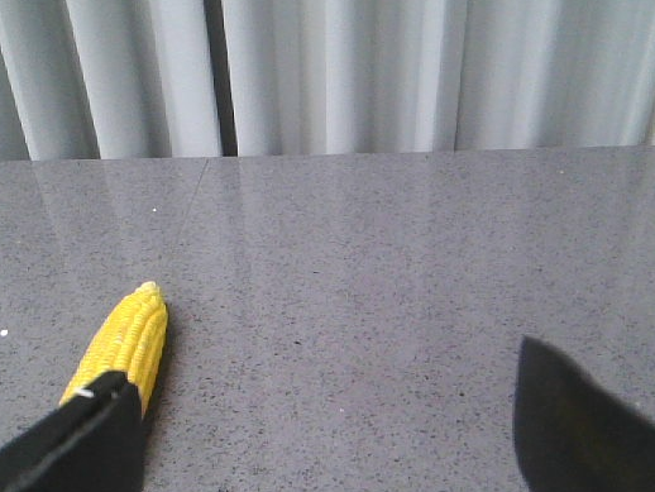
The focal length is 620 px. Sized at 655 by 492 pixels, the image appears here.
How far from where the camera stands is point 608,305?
0.508 metres

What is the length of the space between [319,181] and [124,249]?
0.235 metres

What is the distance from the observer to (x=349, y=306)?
1.678ft

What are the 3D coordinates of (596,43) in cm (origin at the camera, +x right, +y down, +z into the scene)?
(31.4, -23.7, 73.6)

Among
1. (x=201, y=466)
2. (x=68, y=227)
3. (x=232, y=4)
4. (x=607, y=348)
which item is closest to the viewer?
(x=201, y=466)

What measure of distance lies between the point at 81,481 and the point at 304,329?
1.307 feet

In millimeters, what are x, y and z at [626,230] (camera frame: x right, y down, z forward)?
(288, -15, 608)

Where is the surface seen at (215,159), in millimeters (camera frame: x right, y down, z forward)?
(-139, -107, 772)

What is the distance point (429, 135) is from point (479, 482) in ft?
1.603

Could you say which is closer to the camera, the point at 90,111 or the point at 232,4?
the point at 232,4

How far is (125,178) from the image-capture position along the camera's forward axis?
72.4cm

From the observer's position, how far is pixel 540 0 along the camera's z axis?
0.698 meters

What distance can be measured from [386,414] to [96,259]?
31.6 cm

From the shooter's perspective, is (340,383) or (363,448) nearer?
(363,448)

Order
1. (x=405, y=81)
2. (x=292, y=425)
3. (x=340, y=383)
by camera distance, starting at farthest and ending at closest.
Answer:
1. (x=405, y=81)
2. (x=340, y=383)
3. (x=292, y=425)

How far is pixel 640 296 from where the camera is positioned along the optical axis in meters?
0.517

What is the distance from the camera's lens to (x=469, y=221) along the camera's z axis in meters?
0.629

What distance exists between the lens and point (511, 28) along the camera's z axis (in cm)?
72.0

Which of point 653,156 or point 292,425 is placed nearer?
point 292,425

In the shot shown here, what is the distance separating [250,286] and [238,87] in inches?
12.06

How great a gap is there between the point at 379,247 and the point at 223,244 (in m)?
0.150

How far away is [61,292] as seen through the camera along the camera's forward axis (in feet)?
1.747

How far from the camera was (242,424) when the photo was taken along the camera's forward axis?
15.97 inches
